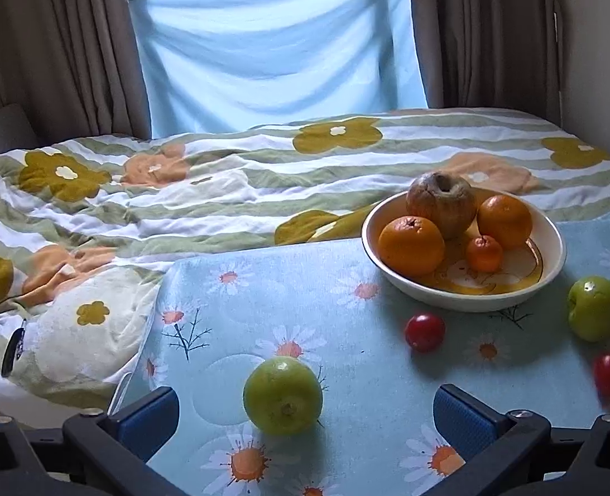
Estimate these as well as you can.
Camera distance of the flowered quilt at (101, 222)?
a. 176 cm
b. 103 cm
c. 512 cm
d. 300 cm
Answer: b. 103 cm
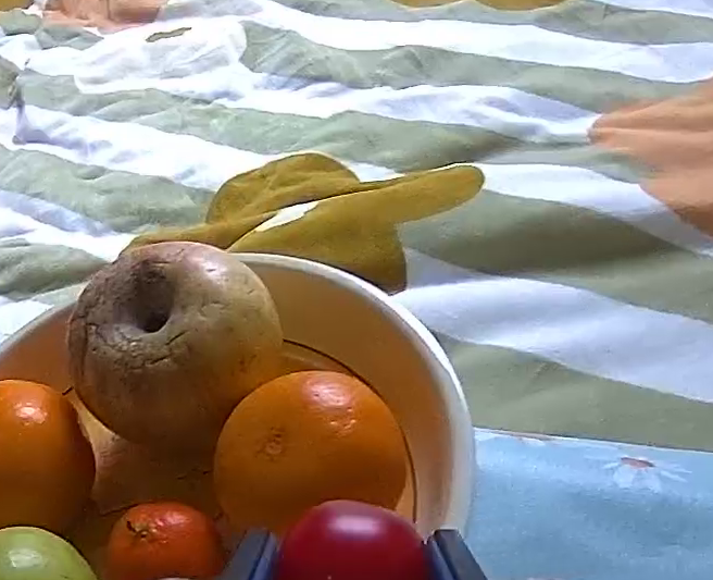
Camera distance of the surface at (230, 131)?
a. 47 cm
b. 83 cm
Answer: b. 83 cm
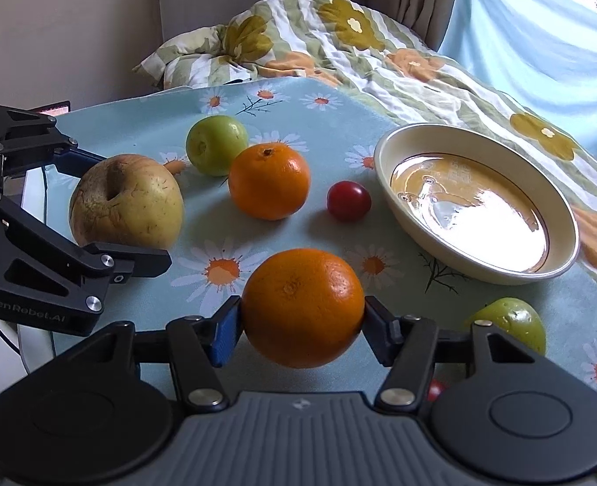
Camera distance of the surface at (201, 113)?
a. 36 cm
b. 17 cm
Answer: a. 36 cm
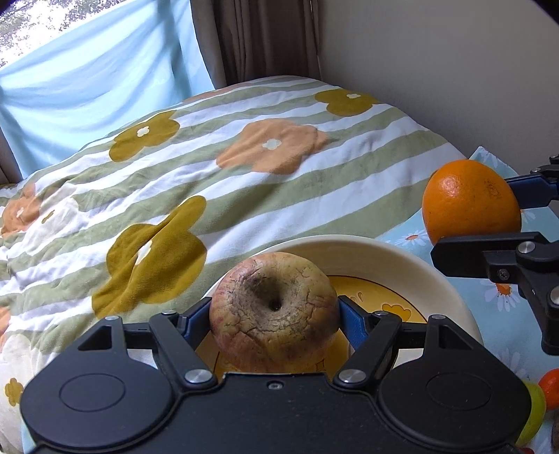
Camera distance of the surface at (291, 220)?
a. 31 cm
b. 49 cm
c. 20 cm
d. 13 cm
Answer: b. 49 cm
